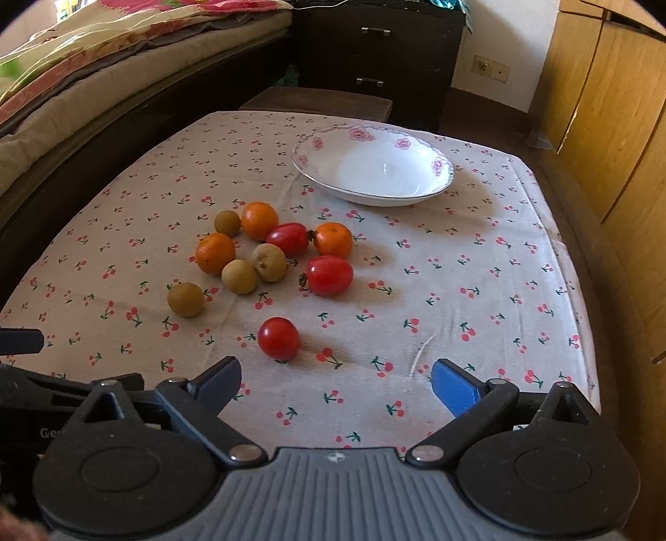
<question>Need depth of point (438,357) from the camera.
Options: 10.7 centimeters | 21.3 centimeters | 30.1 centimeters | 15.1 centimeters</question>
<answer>21.3 centimeters</answer>
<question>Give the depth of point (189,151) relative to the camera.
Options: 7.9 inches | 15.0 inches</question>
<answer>15.0 inches</answer>
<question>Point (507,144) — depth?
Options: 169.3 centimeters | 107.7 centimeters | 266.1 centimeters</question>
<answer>107.7 centimeters</answer>
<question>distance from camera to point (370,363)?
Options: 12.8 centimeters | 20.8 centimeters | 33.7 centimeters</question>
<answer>20.8 centimeters</answer>
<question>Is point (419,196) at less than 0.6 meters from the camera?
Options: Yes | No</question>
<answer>Yes</answer>
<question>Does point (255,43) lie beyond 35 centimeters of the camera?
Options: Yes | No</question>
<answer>Yes</answer>
